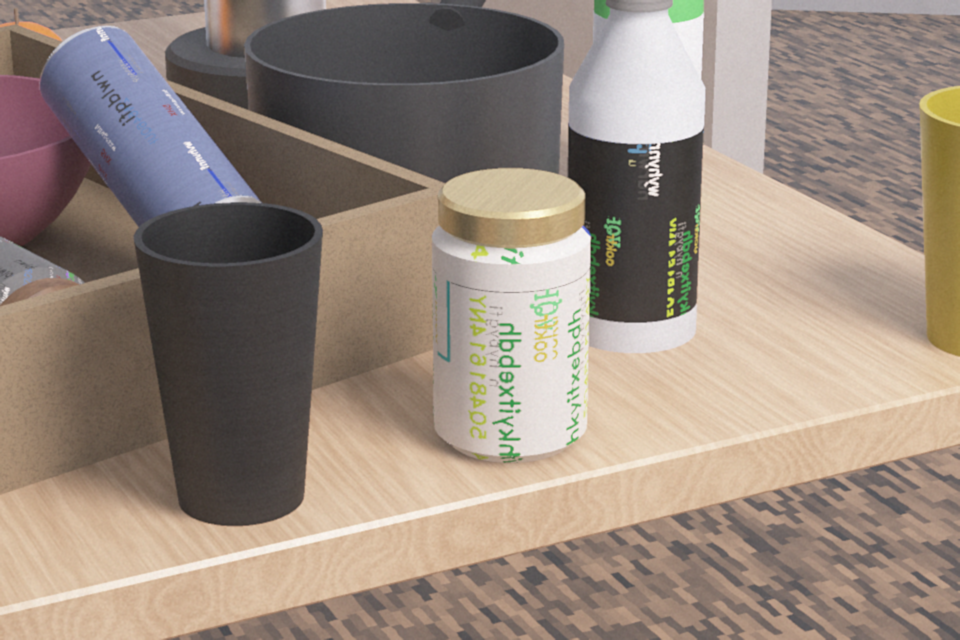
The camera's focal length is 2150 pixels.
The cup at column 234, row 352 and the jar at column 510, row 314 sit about 11.8 cm from each other.
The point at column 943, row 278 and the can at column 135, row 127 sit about 38.2 cm from each other.
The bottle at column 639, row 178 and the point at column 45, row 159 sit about 29.8 cm from each other.
